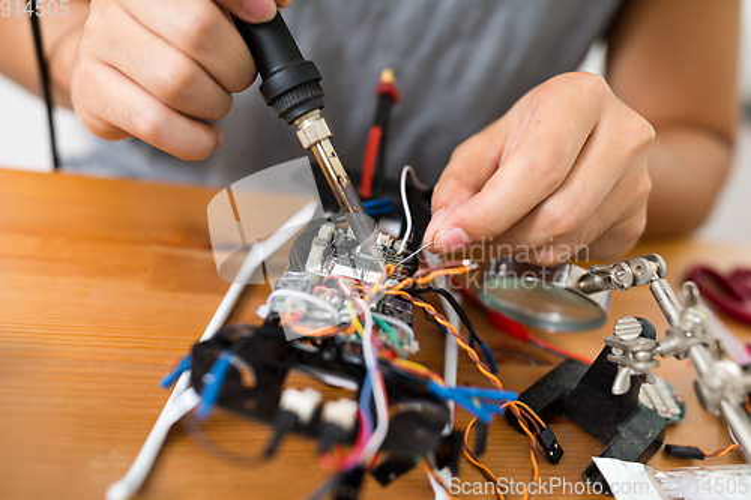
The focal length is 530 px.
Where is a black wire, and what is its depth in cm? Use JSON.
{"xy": [44, 83], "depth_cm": 29.5}
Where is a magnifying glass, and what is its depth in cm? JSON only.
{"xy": [542, 295], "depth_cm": 24.1}
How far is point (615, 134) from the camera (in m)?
0.22
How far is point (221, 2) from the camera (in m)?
0.19
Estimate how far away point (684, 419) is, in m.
0.22
